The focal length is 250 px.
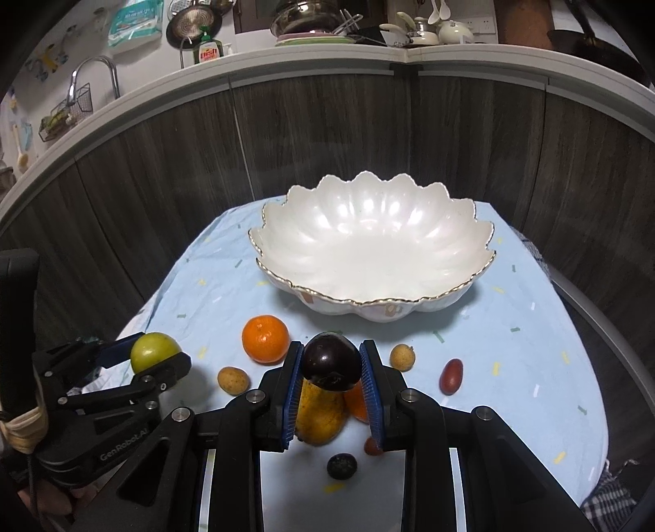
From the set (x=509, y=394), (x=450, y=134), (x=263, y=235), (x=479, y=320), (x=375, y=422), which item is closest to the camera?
(x=375, y=422)

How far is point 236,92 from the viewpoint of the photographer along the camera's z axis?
1.256ft

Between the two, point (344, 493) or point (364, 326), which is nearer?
point (344, 493)

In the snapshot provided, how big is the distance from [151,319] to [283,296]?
0.184 m

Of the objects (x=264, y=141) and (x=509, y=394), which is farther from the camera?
(x=264, y=141)

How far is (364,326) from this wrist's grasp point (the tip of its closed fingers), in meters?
0.122

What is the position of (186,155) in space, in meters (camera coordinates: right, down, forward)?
(-0.309, -0.269, 0.422)

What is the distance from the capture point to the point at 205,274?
0.328 m

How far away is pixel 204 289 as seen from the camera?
12.06 inches

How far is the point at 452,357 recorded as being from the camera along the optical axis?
0.206 meters

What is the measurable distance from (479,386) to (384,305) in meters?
0.116

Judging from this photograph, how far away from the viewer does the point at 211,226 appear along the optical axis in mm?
418

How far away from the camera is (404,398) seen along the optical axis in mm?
71

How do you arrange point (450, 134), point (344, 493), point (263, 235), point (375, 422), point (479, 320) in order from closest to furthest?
point (375, 422), point (344, 493), point (479, 320), point (263, 235), point (450, 134)

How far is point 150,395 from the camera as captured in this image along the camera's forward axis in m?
0.108

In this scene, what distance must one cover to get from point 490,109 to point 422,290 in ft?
1.336

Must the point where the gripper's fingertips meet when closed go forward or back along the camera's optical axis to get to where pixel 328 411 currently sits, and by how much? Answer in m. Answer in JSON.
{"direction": "forward", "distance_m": 0.024}

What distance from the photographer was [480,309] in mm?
241

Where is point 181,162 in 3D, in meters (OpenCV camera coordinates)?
(-0.321, -0.255, 0.426)

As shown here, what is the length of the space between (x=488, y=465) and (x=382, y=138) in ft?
2.239

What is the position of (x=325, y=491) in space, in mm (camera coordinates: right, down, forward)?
(-4, 149, 133)

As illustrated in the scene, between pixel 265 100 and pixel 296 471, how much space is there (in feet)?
1.965

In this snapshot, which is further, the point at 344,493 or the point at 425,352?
the point at 425,352

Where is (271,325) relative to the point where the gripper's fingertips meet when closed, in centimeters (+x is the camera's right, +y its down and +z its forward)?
(-5.5, 0.2, 8.9)

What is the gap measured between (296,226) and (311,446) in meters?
0.277

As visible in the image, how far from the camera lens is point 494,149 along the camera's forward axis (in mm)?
370

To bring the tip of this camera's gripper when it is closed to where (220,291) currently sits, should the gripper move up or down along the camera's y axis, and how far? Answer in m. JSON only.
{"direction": "up", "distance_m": 0.024}
